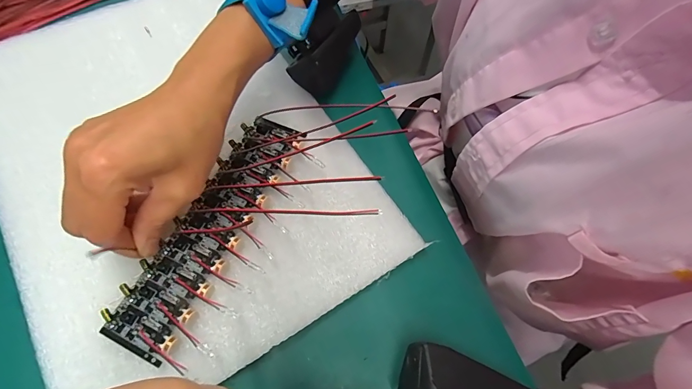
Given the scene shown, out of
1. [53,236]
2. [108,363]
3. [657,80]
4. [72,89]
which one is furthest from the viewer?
[72,89]

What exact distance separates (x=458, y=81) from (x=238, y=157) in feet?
0.514

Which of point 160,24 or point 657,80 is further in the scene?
point 160,24

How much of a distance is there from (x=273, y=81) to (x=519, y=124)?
177mm

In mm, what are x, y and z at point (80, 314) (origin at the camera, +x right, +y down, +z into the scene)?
(-151, 68, 210)

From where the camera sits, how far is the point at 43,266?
22.2cm

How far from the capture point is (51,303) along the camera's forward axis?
0.213m

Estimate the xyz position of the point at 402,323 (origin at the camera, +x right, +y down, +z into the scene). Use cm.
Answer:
(3.5, 7.8, 22.6)

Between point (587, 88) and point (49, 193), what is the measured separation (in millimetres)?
320

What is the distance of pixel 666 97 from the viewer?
15.8cm

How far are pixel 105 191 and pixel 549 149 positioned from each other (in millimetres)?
210

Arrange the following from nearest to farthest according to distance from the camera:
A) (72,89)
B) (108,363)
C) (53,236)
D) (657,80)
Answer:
(657,80) < (108,363) < (53,236) < (72,89)

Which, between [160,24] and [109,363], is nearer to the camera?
[109,363]

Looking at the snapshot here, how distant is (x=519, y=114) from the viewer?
20.1 cm

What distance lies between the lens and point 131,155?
0.567 ft

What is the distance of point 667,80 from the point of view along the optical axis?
0.514 feet

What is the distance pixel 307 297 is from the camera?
22.0cm

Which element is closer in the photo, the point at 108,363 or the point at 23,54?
the point at 108,363

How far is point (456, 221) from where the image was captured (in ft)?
1.127

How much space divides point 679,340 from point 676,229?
0.068 m

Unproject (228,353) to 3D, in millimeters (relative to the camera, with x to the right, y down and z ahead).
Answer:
(-65, 88, 206)

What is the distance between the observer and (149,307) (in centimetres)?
21.0
